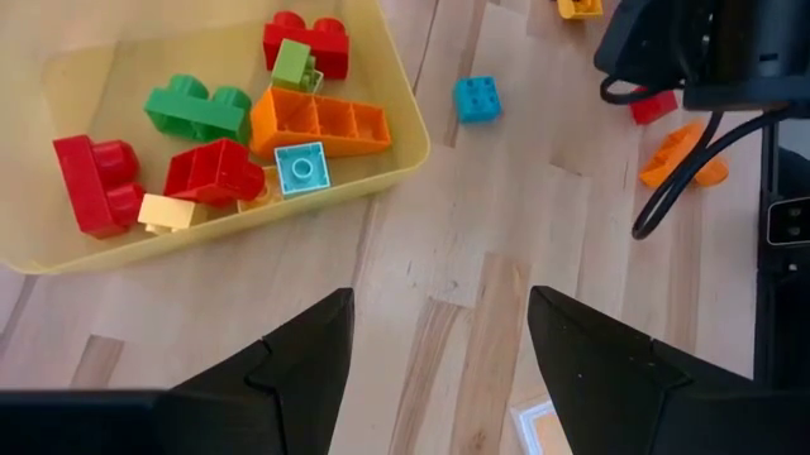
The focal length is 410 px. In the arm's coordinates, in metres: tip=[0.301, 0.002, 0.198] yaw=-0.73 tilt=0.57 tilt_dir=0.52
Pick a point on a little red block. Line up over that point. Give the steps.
Little red block: pixel (215, 177)
Where the gripper would land: (368, 306)
Gap right in the image: about -0.103 m
Gap up in the image: about 0.081 m
Image right, in the arm's axes = (cos(yaw), sin(yaw)) = (cos(-0.73), sin(-0.73)) = (0.745, -0.667)
Image up, in the arm's axes = (-sin(yaw), cos(yaw)) = (0.667, 0.745)
Move = gap right * image right + gap up * image up = -0.103 * (0.745, -0.667) + 0.081 * (0.667, 0.745) = (-0.023, 0.129) m
Target = tip + move = (0.301, 0.002) + (-0.023, 0.129) = (0.278, 0.131) m
Length of the move = sqrt((-0.023)^2 + 0.129^2) = 0.131 m
Already lined up (within 0.02 m)? 0.131 >= 0.02, so no
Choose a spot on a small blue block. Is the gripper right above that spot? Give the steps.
Small blue block: pixel (476, 100)
Where the gripper would land: (368, 306)
Gap right in the image: about 0.087 m
Gap up in the image: about 0.170 m
Image right, in the arm's axes = (cos(yaw), sin(yaw)) = (cos(-0.73), sin(-0.73)) = (0.745, -0.667)
Image up, in the arm's axes = (-sin(yaw), cos(yaw)) = (0.667, 0.745)
Move = gap right * image right + gap up * image up = 0.087 * (0.745, -0.667) + 0.170 * (0.667, 0.745) = (0.178, 0.069) m
Target = tip + move = (0.301, 0.002) + (0.178, 0.069) = (0.479, 0.071) m
Length of the move = sqrt(0.178^2 + 0.069^2) = 0.191 m
Lined up (within 0.02 m)? 0.191 >= 0.02, so no
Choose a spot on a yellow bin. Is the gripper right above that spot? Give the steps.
Yellow bin: pixel (91, 51)
Where the gripper would land: (368, 306)
Gap right in the image: about -0.214 m
Gap up in the image: about 0.192 m
Image right, in the arm's axes = (cos(yaw), sin(yaw)) = (cos(-0.73), sin(-0.73)) = (0.745, -0.667)
Image up, in the arm's axes = (-sin(yaw), cos(yaw)) = (0.667, 0.745)
Move = gap right * image right + gap up * image up = -0.214 * (0.745, -0.667) + 0.192 * (0.667, 0.745) = (-0.031, 0.286) m
Target = tip + move = (0.301, 0.002) + (-0.031, 0.286) = (0.270, 0.288) m
Length of the move = sqrt((-0.031)^2 + 0.286^2) = 0.288 m
Lined up (within 0.02 m)? 0.288 >= 0.02, so no
